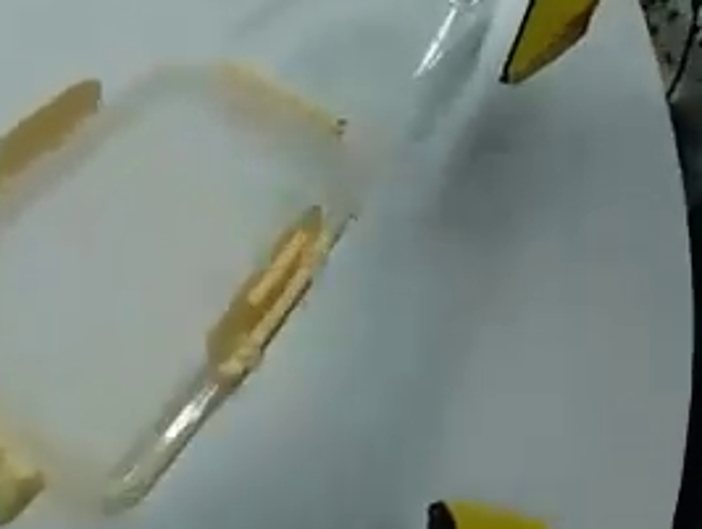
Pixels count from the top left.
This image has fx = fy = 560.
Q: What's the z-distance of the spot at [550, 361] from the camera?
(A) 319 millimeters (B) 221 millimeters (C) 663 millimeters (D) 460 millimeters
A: (B)
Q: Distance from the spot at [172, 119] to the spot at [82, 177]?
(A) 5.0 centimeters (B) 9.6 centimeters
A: (A)
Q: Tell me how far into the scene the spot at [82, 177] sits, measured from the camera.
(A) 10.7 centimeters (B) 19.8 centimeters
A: (B)
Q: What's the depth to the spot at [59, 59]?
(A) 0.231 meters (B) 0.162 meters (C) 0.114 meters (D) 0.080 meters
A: (A)
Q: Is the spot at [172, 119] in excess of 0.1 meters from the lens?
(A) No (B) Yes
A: (B)
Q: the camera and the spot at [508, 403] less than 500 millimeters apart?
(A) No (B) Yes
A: (B)
